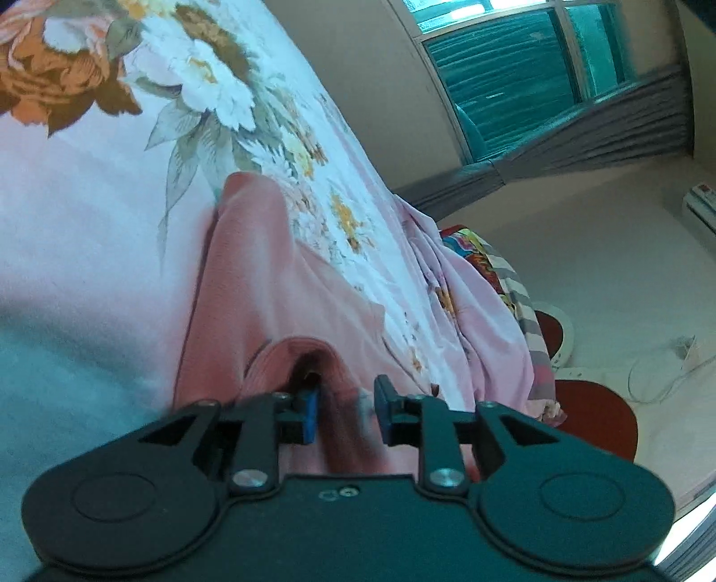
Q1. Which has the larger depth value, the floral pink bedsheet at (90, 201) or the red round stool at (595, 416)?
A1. the red round stool

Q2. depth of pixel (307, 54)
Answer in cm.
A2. 114.9 centimeters

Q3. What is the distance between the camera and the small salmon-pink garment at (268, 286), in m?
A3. 0.139 meters

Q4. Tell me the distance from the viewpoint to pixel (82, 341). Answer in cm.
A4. 6.9 centimeters

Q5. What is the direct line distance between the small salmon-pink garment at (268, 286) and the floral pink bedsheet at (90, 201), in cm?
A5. 8.2 centimeters

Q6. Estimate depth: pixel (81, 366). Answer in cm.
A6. 6.7 centimeters

